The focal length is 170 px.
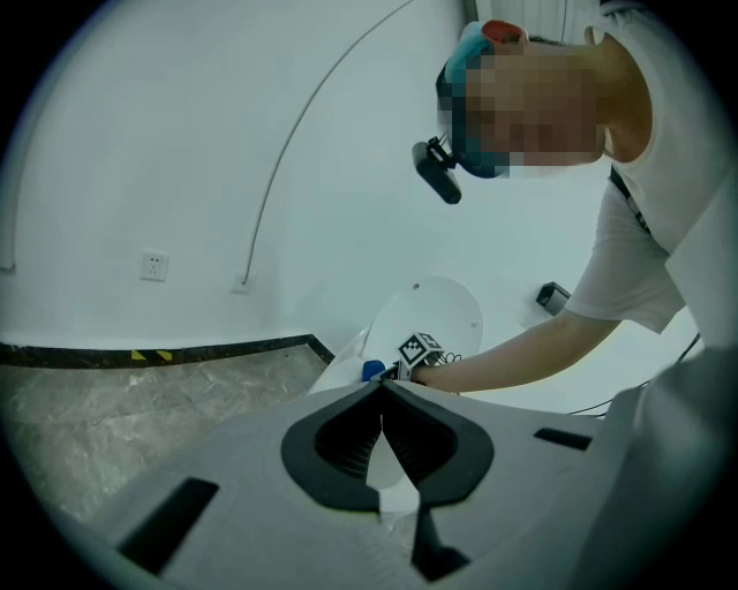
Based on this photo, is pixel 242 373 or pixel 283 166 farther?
pixel 242 373

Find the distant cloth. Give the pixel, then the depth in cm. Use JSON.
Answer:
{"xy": [373, 370], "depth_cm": 47.2}

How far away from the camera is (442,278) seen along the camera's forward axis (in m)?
0.599

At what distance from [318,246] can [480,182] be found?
961 millimetres

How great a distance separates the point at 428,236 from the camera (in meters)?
0.901

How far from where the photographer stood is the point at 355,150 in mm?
658

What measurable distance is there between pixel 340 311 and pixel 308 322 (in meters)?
0.227

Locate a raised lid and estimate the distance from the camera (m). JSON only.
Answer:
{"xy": [434, 310], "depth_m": 0.592}

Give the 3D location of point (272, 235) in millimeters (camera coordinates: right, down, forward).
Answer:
(-391, -238, 622)

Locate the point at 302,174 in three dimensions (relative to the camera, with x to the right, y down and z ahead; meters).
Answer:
(-0.261, -0.464, 0.565)

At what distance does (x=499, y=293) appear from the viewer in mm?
751

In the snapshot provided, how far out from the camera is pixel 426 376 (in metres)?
0.340

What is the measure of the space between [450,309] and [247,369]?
0.936 metres

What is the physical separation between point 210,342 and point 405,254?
3.464 ft

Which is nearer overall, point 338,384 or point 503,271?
point 338,384

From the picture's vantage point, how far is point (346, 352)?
544 millimetres

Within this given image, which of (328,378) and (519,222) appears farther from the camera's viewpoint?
(519,222)

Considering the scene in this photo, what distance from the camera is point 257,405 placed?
0.583 meters

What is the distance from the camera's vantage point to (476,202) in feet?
2.608
